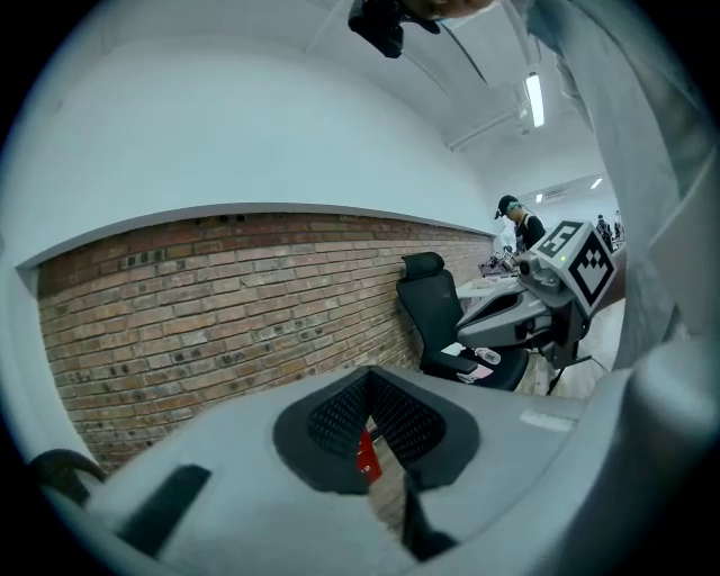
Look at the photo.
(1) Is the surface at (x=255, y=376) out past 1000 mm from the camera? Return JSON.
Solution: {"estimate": false}
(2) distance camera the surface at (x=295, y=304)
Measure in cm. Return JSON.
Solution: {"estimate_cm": 76.1}
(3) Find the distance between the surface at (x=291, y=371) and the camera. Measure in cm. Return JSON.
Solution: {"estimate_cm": 71.0}
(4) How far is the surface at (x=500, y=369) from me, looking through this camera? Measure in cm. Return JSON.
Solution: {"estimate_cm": 70.7}
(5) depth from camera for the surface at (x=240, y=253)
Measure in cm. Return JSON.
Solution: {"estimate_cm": 63.2}
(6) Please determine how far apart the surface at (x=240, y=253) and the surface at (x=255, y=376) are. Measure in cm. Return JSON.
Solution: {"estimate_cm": 53.8}
